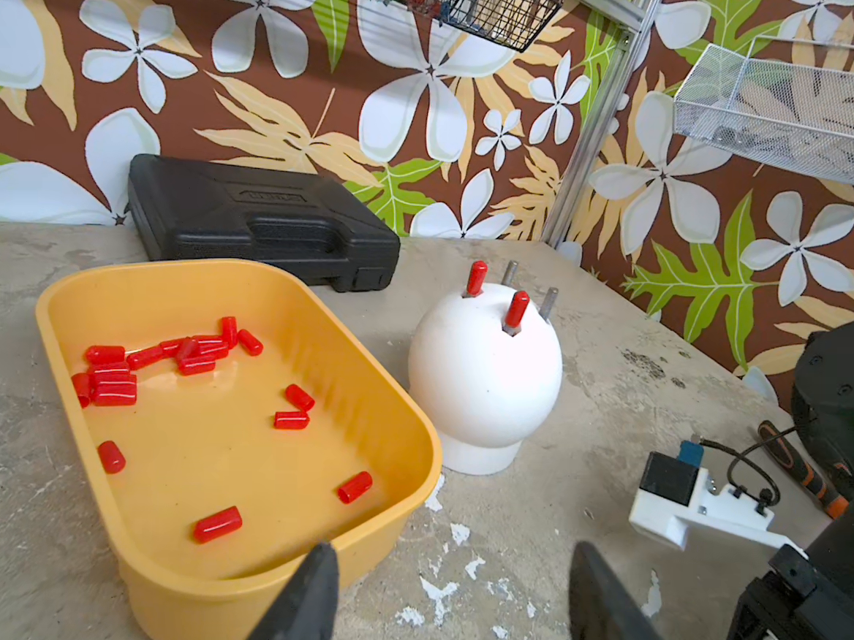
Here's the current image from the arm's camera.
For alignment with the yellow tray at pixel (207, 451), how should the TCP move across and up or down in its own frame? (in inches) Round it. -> It's 6 in to the left and 5 in down in the gripper's frame.
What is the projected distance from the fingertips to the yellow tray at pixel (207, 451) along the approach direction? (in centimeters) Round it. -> 17 cm or so.
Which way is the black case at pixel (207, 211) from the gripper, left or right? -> Left, I think.
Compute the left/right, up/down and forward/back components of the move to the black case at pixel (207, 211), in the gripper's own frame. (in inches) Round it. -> The hand-frame displacement from the fingertips to the black case at pixel (207, 211) is 9 in to the left, 2 in down and 14 in forward.
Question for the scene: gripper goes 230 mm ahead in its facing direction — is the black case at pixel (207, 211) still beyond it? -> yes
